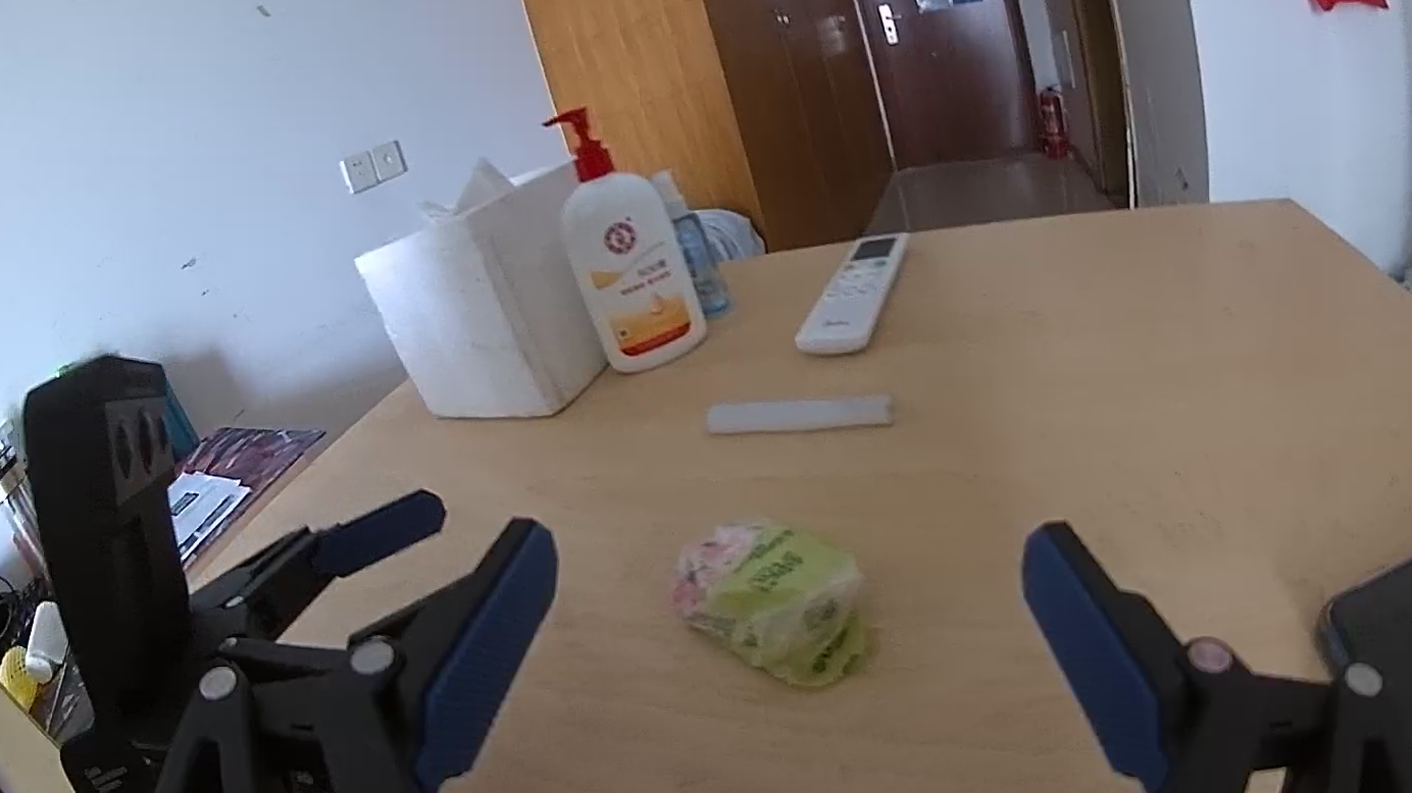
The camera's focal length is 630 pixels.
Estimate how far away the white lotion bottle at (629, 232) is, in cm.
45.5
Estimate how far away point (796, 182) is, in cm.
212.9
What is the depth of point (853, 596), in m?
0.21
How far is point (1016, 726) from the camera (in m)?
0.16
